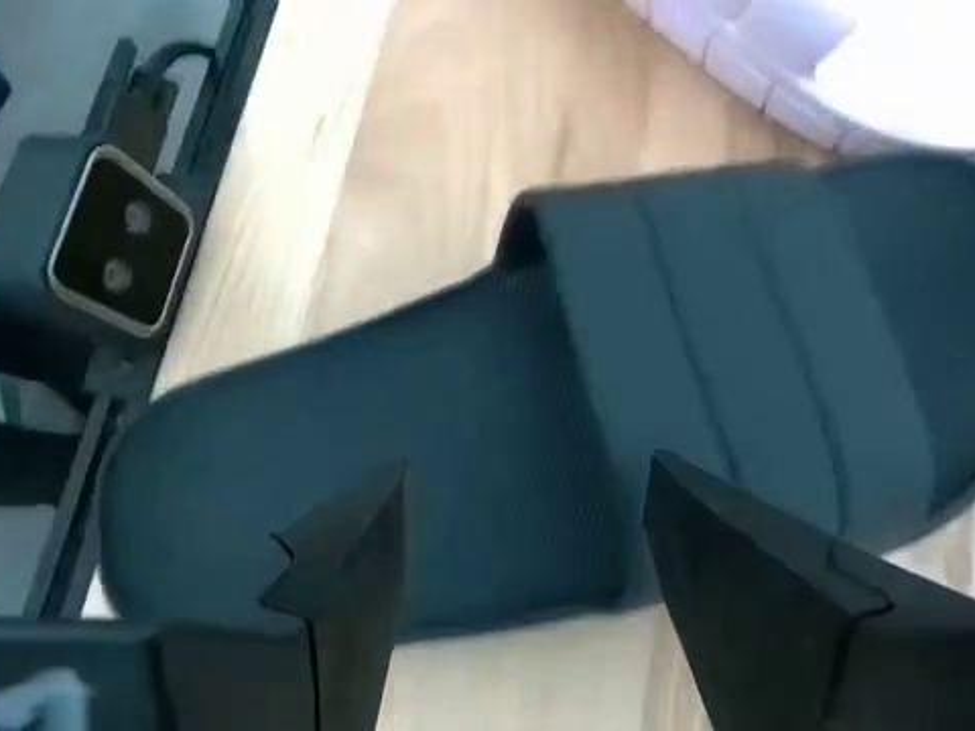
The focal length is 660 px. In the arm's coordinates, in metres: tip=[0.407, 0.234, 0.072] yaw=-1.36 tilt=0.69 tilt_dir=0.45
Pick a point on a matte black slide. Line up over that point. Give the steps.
Matte black slide: pixel (781, 321)
Where the gripper would land: (547, 510)
Offset right in the picture: about 0.053 m
Offset up in the picture: about 0.037 m
Picture right, in the arm's axes = (cos(yaw), sin(yaw)) = (cos(-1.36), sin(-1.36)) = (0.209, -0.978)
Picture up, in the arm's axes = (-sin(yaw), cos(yaw)) = (0.978, 0.209)
Move = offset right * picture right + offset up * picture up = 0.053 * (0.209, -0.978) + 0.037 * (0.978, 0.209) = (0.047, -0.044) m
Goal = tip + move = (0.407, 0.234) + (0.047, -0.044) = (0.454, 0.190) m
Distance to move = sqrt(0.047^2 + (-0.044)^2) = 0.064 m
Already lined up (within 0.02 m)? 0.064 >= 0.02, so no
